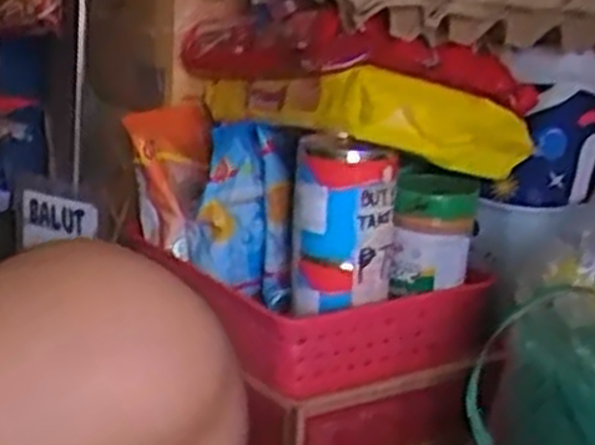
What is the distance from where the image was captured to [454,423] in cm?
71.6

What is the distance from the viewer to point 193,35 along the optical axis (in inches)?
34.54

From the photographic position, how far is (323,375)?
729 millimetres

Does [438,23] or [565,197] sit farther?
[565,197]

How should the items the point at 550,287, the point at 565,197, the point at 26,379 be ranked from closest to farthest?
the point at 26,379, the point at 550,287, the point at 565,197

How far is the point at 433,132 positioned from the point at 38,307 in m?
0.424

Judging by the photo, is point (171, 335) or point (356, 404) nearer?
point (171, 335)

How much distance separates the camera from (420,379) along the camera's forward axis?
74.0cm

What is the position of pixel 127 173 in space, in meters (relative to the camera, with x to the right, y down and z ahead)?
(-0.167, -0.048, 0.954)

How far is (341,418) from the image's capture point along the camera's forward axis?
73.3cm

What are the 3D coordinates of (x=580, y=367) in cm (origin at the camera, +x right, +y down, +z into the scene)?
(16.4, 8.5, 58.9)

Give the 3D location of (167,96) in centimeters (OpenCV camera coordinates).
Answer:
(-12.0, -11.6, 89.6)

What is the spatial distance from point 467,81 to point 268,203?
188mm

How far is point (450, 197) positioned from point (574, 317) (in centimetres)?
14.4

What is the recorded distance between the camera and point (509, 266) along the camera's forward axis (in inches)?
29.75

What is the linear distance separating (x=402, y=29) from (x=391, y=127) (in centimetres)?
8.8

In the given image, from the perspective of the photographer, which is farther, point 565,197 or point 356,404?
point 565,197

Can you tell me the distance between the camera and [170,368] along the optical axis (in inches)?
14.84

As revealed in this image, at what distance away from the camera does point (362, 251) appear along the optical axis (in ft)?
2.368

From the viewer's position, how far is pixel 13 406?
0.356 meters

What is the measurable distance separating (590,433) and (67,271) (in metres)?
0.353

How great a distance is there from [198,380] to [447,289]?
395 millimetres

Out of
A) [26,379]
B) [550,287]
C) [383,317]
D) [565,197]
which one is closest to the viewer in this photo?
[26,379]
